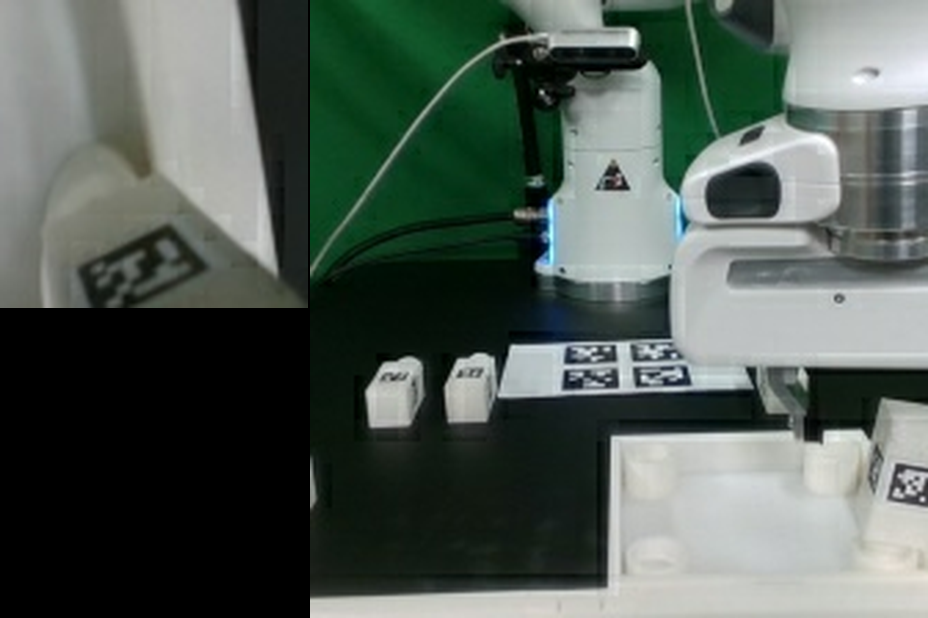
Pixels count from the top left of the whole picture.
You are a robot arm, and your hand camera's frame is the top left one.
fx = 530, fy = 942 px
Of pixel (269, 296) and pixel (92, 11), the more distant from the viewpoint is pixel (92, 11).
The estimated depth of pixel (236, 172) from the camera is 14.2 centimetres.
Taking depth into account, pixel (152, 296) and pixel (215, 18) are 6.1 centimetres apart.
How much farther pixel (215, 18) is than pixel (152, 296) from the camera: 4.9 centimetres.
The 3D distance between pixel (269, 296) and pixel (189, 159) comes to 6.3 centimetres.
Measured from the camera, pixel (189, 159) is 14.0 centimetres away.
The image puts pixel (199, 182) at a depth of 14.1 centimetres.
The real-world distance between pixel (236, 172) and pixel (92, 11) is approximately 5.0 centimetres.
